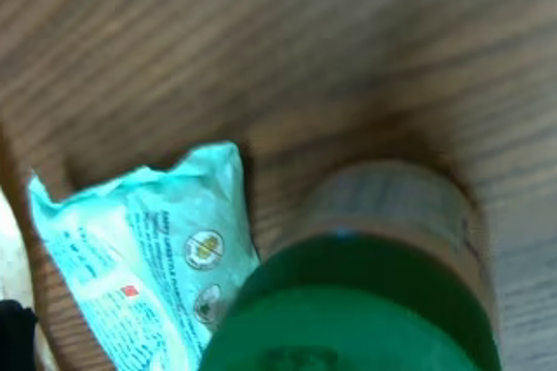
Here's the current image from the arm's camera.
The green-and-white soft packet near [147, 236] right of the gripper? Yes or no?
no
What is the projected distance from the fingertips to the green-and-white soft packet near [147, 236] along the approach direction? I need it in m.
Something like 0.074 meters.
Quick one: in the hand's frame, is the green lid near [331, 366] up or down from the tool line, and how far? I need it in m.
The gripper's vertical error to the green lid near [331, 366], expressed in its own frame, is 0.020 meters down.
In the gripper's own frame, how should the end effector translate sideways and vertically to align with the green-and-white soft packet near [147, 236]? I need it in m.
The gripper should go 0.058 meters left and 0.033 meters down.
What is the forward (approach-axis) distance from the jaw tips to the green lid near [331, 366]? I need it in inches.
0.5 inches from the fingertips.
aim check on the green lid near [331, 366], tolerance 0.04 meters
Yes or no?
yes
